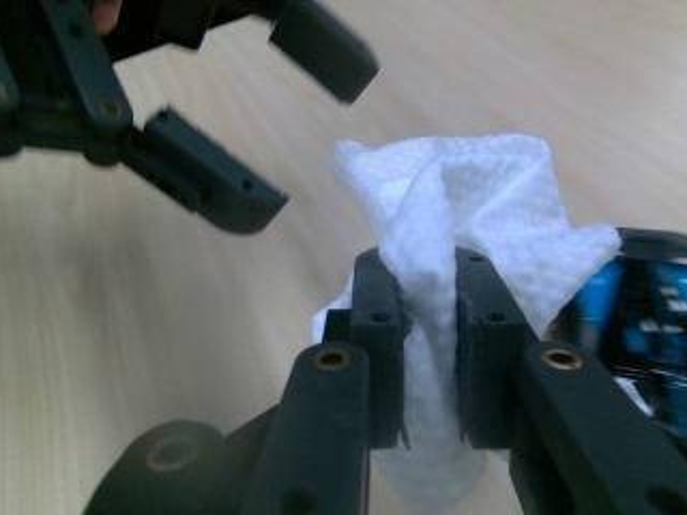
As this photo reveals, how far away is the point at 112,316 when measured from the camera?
0.237 meters

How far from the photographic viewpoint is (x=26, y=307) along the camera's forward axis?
0.821 ft

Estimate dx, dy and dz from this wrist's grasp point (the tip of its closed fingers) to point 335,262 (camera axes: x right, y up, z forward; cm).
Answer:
(-2.0, 0.4, 12.1)

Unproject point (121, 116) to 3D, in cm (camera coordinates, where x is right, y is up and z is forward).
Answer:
(-5.4, 3.4, 11.7)

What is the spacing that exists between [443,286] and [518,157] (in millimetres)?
39

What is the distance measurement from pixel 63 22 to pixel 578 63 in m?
0.300

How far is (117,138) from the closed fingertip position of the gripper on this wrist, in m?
0.082

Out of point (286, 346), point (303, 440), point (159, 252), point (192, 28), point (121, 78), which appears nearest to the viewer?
point (303, 440)

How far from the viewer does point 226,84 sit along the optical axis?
35.3 centimetres

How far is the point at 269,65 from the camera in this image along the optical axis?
360 mm

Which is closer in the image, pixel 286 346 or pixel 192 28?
pixel 192 28

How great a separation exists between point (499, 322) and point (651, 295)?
0.434 ft

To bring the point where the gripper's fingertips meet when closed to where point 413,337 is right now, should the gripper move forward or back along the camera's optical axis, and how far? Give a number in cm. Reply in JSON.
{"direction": "back", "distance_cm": 3.2}

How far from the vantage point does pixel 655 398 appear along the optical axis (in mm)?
140

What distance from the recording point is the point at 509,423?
70 mm

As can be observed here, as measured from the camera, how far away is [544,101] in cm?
28.2

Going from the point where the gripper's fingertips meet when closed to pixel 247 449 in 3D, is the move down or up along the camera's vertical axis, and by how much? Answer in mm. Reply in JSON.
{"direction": "down", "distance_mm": 18}

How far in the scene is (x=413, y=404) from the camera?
8.0 cm

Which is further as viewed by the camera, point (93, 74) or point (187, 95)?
point (187, 95)

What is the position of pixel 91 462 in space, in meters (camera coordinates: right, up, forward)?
(-0.100, -0.082, 0.192)

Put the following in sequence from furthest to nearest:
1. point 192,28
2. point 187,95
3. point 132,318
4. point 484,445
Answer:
point 187,95
point 132,318
point 192,28
point 484,445

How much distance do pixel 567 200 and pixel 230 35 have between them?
31.3 centimetres

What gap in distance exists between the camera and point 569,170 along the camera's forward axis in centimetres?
24.3

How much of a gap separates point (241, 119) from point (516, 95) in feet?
0.599

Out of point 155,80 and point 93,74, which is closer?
point 93,74

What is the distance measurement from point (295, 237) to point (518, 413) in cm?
18.9

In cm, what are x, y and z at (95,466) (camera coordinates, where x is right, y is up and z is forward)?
(-9.8, -8.3, 19.1)
